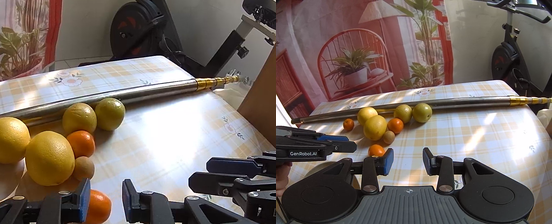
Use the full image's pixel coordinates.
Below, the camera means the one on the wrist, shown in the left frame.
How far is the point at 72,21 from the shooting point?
124.0 centimetres

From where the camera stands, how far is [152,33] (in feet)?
3.607

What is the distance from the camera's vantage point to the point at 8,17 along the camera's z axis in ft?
1.882

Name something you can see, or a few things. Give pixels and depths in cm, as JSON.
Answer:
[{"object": "black exercise bike", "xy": [150, 24], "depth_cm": 106.6}, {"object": "small round orange mandarin", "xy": [98, 205], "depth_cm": 18.1}, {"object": "medium orange citrus fruit", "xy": [81, 143], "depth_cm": 23.4}, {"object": "yellow-green round fruit", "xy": [79, 117], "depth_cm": 25.2}, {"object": "counter", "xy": [164, 141], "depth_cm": 32.0}, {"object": "greener round fruit", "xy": [109, 114], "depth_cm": 28.2}]

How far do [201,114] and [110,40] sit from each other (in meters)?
1.133

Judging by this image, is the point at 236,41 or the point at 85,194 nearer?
the point at 85,194

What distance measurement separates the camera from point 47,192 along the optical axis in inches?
7.86

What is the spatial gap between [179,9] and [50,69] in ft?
2.910

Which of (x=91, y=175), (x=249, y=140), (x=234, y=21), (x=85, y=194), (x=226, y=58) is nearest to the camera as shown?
(x=85, y=194)

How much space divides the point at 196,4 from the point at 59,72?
43.72 inches

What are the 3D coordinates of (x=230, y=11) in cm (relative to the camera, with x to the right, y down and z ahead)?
(55.3, -58.5, 102.4)

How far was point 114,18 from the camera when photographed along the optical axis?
4.283 ft

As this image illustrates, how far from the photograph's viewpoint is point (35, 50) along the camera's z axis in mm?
784

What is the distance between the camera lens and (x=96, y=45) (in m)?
1.449

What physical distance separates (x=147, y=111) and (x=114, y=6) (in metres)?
1.247

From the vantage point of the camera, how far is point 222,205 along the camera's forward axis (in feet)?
0.833

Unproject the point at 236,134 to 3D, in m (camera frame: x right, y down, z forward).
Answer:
(0.206, 0.041, 0.399)

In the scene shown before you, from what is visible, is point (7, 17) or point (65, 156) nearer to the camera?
point (65, 156)
